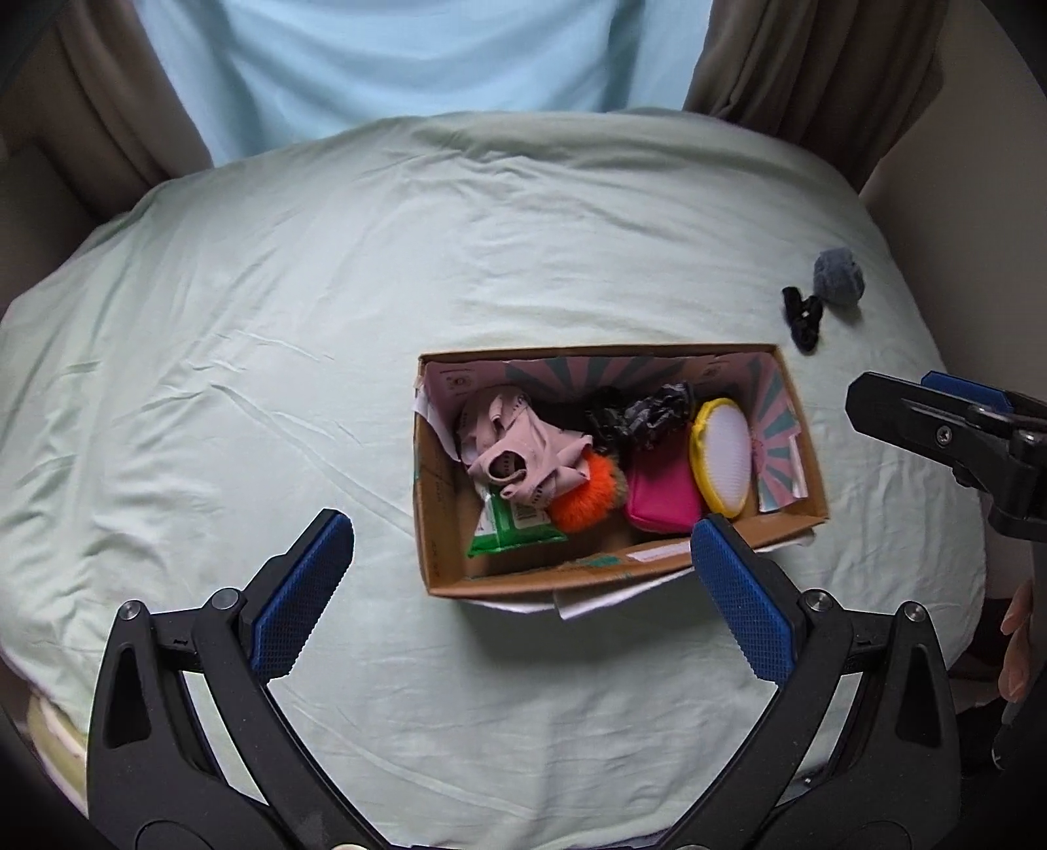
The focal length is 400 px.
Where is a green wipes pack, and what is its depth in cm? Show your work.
Pixel: (507, 526)
Endpoints: (479, 521), (561, 532)
Apparent size = sqrt((561 - 479)^2 + (532 - 521)^2) = 83 px
Physical size: about 6.4 cm
Depth = focal length * physical size / apparent size = 400 * 6.4 / 83 = 30.8 cm
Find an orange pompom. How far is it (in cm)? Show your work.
Pixel: (583, 506)
Endpoints: (568, 533), (614, 460)
Apparent size = sqrt((614 - 568)^2 + (533 - 460)^2) = 86 px
Physical size: about 6.9 cm
Depth = focal length * physical size / apparent size = 400 * 6.9 / 86 = 32.1 cm
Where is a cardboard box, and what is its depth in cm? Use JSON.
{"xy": [449, 485], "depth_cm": 32.1}
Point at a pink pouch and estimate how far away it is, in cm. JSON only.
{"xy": [663, 503], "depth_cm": 31.5}
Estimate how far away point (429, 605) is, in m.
0.32
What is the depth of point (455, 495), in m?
0.33
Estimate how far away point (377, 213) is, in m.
0.49
